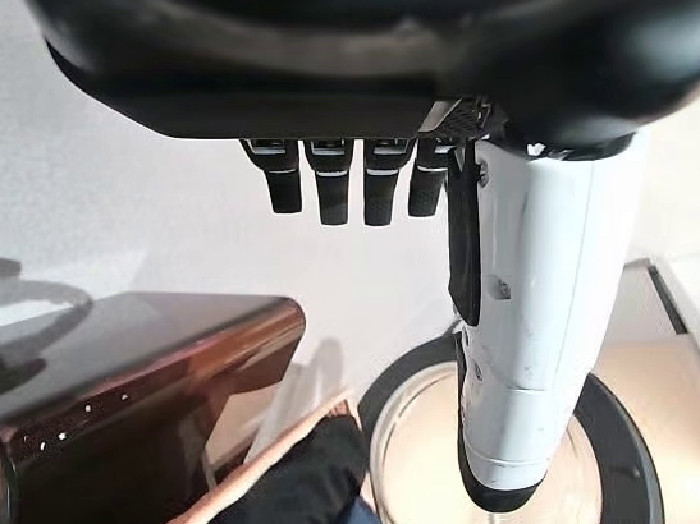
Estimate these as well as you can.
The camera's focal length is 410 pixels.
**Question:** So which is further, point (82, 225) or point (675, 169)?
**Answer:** Point (675, 169), it's more distant.

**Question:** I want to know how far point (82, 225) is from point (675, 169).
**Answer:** Approximately 1546 millimeters.

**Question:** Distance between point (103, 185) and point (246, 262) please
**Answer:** Somewhere around 267 millimeters.

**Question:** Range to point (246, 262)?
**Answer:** 774 millimeters, roughly.

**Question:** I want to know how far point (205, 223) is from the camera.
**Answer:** It's about 713 millimeters away.

